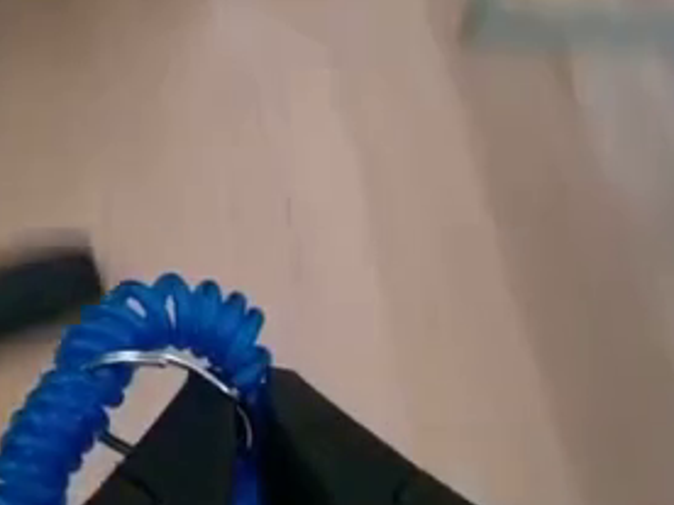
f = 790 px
The spot at pixel x=1, y=323 and the spot at pixel x=455, y=403: which one is nearer to the camera?
the spot at pixel x=1, y=323
How much distance separates the camera from the spot at pixel x=457, y=86?
13.2 inches
How far away from the viewer does the spot at pixel x=142, y=25 sit?
12.2 inches
what depth is the spot at pixel x=389, y=18 at
13.7 inches
Give me the range from the camera to the spot at pixel x=521, y=354.
10.8 inches
